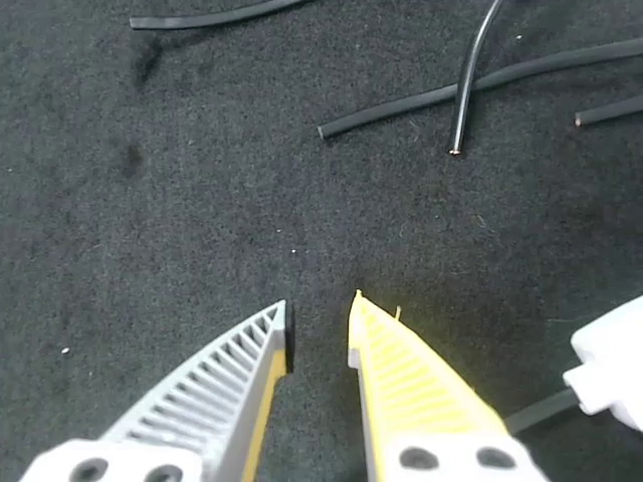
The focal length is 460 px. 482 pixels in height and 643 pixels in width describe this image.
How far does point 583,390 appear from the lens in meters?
0.126

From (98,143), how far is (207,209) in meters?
0.057

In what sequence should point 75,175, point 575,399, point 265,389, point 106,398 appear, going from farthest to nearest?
point 75,175, point 106,398, point 575,399, point 265,389

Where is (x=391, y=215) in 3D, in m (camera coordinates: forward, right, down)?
(0.157, 0.028, -0.007)

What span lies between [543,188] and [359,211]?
6.0 centimetres

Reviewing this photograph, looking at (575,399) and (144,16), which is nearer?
(575,399)

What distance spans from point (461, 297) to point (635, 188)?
2.53 inches

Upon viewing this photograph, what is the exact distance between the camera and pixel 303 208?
0.163m

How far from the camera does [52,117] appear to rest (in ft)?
0.634

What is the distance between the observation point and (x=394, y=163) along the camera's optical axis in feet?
0.527

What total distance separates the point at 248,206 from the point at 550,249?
102mm

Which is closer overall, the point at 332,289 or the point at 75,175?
the point at 332,289

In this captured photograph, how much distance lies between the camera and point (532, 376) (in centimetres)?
13.8

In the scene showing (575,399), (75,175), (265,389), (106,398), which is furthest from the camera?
(75,175)

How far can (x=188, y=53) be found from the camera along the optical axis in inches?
7.39

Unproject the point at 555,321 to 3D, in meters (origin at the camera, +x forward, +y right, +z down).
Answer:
(0.140, 0.074, 0.026)

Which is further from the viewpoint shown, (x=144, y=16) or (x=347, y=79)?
(x=144, y=16)

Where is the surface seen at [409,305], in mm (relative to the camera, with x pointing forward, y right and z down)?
(149, 32, 23)

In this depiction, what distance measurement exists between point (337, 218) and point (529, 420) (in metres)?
0.086

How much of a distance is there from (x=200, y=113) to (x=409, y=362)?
4.99 inches

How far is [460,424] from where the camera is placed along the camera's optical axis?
8.4cm

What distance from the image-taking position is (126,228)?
6.88 inches

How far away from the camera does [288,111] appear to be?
173mm
